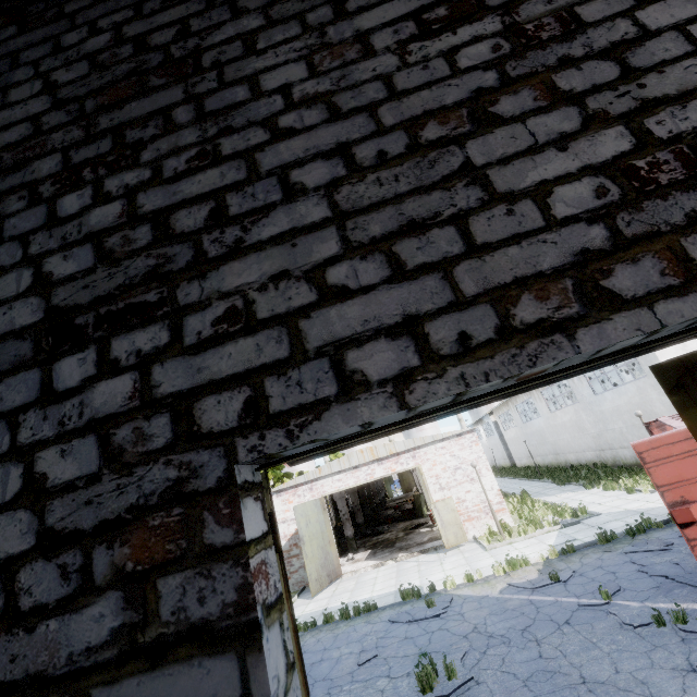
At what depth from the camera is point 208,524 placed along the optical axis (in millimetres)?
1597

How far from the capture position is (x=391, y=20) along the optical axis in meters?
2.53

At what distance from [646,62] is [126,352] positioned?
3.45m

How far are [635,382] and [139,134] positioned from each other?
25231mm

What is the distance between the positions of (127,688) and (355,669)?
971cm

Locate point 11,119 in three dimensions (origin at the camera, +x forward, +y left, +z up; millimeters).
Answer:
(2883, 2788, 1896)

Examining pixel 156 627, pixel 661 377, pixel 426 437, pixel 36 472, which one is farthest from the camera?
pixel 426 437

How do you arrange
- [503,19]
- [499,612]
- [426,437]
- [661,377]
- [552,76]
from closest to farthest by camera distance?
[552,76]
[503,19]
[661,377]
[499,612]
[426,437]

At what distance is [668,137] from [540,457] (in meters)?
42.2

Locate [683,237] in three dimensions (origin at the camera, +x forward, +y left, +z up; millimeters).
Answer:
(1680, -1614, 533)

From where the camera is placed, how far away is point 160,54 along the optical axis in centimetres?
285

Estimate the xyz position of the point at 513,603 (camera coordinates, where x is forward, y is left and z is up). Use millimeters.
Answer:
(9406, -4453, -6893)

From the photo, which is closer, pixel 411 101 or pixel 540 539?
pixel 411 101

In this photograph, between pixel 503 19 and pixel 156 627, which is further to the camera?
pixel 503 19

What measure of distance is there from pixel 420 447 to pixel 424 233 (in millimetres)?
18815

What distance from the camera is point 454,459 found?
1888 centimetres

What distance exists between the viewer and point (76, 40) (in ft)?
10.2

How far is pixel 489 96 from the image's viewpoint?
2156 millimetres

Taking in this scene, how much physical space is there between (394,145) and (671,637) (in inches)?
374

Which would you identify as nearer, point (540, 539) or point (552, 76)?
point (552, 76)

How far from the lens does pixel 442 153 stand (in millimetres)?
2072

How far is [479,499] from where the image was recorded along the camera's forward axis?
711 inches

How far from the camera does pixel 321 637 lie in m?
11.1
